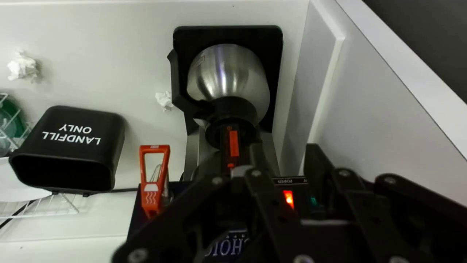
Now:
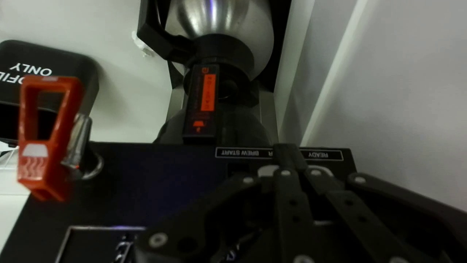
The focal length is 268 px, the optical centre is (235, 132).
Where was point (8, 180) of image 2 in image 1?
[37, 227]
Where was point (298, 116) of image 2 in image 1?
[294, 151]
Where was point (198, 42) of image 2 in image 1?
[214, 103]
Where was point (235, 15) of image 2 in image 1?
[239, 81]
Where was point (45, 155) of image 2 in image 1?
[156, 190]
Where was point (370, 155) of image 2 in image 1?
hidden
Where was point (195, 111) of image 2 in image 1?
[227, 157]
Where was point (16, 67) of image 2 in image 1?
[63, 128]
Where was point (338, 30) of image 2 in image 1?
[317, 87]
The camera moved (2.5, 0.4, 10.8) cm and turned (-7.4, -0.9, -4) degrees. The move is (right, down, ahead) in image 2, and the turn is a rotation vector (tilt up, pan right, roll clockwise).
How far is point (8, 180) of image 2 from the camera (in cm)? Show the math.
Same point in image 1: (37, 227)
Lens distortion: small
With the camera's turn undone = (37, 227) rotated by (7.4, 0.9, 4) degrees = (45, 176)
Parallax in x = 45 - 8 = 37 px
Pixels from centre = 45 - 235 = -190 px
Depth = (focal length * move right - pixels from centre * move ahead) / parallax = (268 * 2.5 - (-190) * 10.8) / 37 = (670 - (-2052)) / 37 = 2722 / 37 = 73.6 cm
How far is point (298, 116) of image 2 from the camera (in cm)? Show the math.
Same point in image 1: (294, 151)
Lens distortion: small
With the camera's turn undone = (294, 151) rotated by (7.4, 0.9, 4) degrees = (298, 121)
Parallax in y = 121 - 116 = 5 px, too small to triangulate
Estimated depth ~ 54.4 cm
